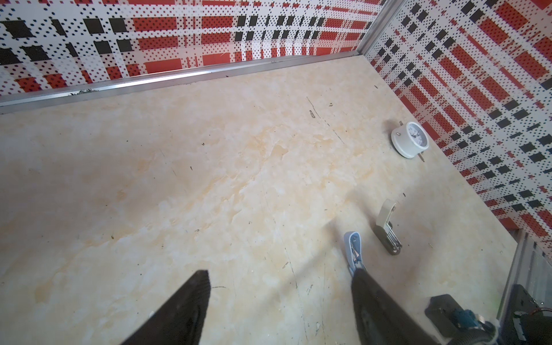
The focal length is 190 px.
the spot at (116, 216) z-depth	10.2 inches
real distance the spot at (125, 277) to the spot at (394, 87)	34.4 inches
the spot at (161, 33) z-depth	14.0 inches
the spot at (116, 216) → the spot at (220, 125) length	8.2 inches
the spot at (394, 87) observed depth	28.2 inches
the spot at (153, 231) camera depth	10.5 inches
